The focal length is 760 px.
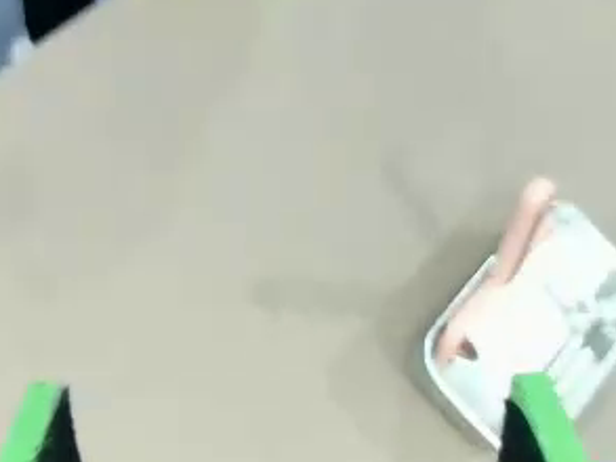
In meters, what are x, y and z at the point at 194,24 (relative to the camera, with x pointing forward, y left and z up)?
(0.589, 0.090, 0.165)

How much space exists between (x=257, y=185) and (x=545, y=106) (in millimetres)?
283

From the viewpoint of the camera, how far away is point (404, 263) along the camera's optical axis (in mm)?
586

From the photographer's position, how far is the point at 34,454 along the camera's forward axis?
4.58 inches

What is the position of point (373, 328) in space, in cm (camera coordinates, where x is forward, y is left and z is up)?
(56.5, -4.9, -7.3)

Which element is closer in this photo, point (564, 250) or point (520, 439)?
point (520, 439)

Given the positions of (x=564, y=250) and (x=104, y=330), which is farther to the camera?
(x=564, y=250)

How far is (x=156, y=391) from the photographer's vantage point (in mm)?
510

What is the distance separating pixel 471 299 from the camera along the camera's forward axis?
0.54 meters

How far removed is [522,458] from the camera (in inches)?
4.92

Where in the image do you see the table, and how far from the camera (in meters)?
(198, 198), 0.554 meters

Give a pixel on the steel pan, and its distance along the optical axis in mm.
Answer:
(537, 324), 605 mm

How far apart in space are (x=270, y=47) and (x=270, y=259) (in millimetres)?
175

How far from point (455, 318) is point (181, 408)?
0.655ft

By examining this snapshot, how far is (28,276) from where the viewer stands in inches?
19.86

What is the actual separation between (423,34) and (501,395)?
1.028 feet

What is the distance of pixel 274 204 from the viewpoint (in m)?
0.57

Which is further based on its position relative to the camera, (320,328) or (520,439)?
(320,328)

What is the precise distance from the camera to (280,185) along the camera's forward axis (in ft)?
1.88
